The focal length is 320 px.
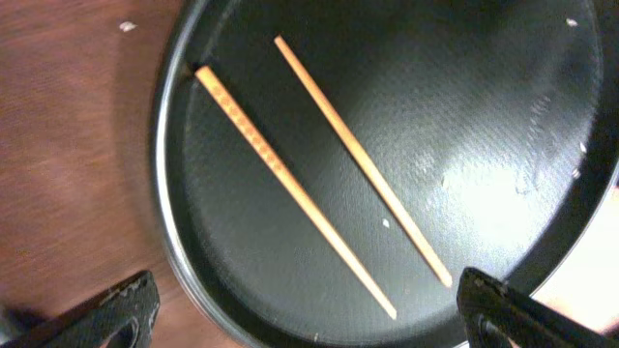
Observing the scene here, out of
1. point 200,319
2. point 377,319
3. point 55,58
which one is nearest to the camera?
point 55,58

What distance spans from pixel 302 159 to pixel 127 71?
0.114 metres

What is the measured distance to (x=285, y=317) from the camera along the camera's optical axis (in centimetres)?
25.0

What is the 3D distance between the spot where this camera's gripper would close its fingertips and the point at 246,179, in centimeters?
12.1

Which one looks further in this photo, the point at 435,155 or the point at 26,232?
the point at 435,155

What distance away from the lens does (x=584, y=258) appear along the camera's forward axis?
34.6cm

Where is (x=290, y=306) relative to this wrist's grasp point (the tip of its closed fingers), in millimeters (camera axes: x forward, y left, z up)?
(154, 15, -71)

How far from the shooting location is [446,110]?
23.1 cm

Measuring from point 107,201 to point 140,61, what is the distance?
86 mm

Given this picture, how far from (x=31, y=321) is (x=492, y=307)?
0.827 feet

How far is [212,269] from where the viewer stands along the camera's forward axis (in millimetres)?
217

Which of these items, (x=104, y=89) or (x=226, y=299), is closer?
(x=104, y=89)

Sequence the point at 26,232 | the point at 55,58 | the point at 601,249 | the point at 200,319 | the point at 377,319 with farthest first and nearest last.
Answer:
1. the point at 601,249
2. the point at 377,319
3. the point at 200,319
4. the point at 26,232
5. the point at 55,58

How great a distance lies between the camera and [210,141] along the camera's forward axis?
19.1 cm

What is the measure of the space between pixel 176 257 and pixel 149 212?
35 mm

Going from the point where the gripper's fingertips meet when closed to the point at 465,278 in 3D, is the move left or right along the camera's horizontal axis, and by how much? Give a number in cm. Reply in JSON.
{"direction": "right", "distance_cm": 4.7}

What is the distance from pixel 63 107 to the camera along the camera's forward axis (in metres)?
0.168

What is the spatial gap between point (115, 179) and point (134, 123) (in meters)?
0.037

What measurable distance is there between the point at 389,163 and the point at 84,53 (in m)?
0.198

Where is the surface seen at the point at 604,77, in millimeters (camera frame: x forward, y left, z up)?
(256, -242, 80)

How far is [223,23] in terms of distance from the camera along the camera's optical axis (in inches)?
6.82

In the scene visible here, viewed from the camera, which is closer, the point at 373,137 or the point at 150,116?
the point at 150,116

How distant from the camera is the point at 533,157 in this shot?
26.9cm

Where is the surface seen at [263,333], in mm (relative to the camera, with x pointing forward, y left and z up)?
(235, 35, -120)

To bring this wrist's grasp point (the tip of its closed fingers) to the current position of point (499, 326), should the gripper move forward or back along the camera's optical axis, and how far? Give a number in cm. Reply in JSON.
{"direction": "back", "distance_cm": 1.9}

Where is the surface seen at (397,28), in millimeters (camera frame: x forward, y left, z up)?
(202, -56, 95)

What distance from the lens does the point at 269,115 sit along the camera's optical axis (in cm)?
19.7
